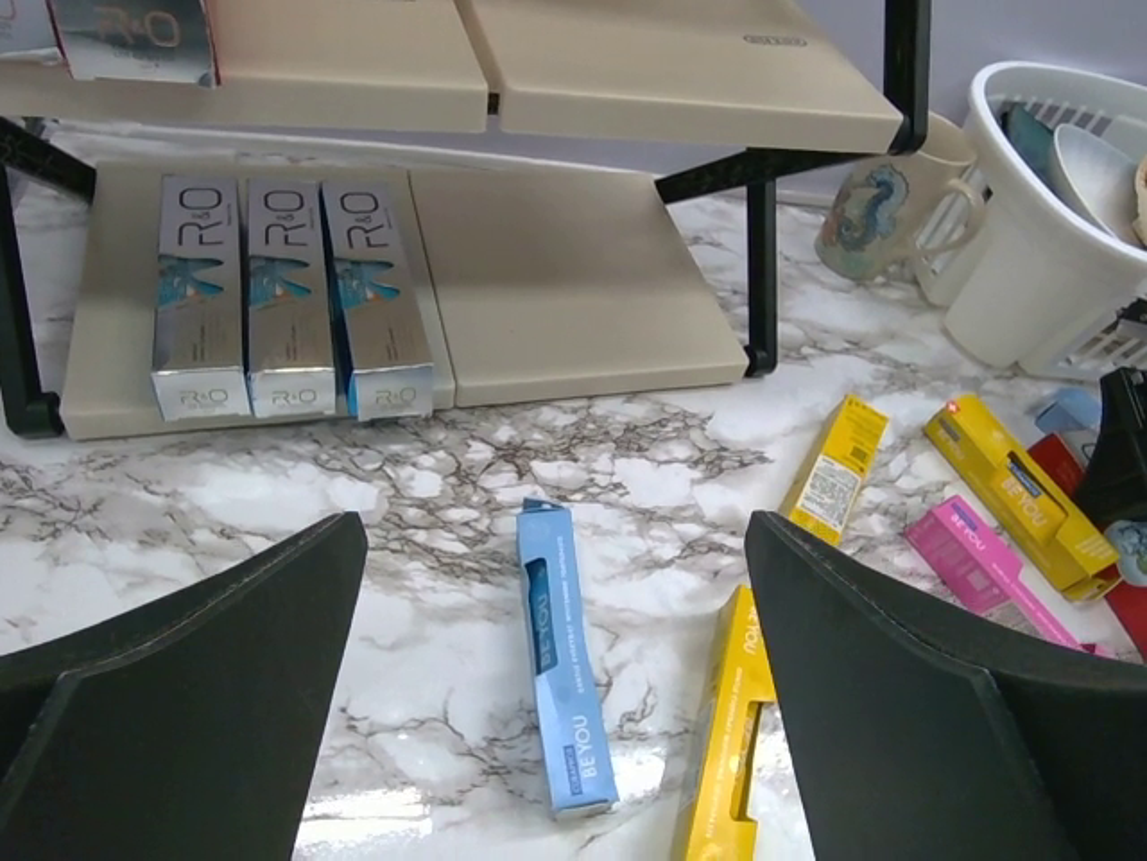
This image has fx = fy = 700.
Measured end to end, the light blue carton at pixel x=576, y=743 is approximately 6.7 inches.
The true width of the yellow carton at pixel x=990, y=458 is 1.9 inches.
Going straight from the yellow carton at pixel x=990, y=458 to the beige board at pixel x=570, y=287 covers 13.8 inches.
